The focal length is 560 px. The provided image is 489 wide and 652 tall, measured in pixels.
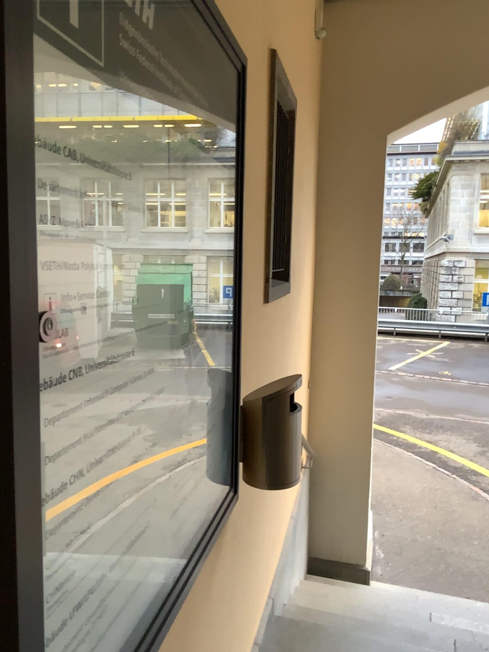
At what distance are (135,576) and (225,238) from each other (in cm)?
75

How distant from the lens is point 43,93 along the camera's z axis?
57 cm

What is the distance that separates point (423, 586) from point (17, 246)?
15.0 ft

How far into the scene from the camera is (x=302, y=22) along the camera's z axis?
9.02 feet

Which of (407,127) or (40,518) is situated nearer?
(40,518)

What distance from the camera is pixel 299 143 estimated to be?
264 cm

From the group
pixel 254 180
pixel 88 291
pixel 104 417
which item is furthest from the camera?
pixel 254 180

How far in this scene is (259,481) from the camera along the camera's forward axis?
5.43ft

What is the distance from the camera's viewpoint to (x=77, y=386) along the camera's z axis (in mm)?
674

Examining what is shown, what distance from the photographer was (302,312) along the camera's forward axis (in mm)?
3036

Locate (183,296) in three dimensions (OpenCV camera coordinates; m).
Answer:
(-0.12, -0.06, 1.05)

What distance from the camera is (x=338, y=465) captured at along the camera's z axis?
4132 millimetres

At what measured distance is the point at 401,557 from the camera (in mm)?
4691

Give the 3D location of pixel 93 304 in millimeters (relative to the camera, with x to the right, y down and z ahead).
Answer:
(-191, -27, 707)

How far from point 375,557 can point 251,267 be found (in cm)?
367

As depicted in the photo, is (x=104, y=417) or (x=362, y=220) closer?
(x=104, y=417)

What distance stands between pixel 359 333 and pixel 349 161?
1218mm

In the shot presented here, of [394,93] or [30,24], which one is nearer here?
[30,24]

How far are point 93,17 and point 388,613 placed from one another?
9.82 feet

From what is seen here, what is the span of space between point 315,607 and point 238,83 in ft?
8.15

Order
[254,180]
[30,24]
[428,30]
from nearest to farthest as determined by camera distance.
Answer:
[30,24], [254,180], [428,30]

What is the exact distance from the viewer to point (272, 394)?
1627mm

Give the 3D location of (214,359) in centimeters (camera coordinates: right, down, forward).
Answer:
(-7, 8, 131)
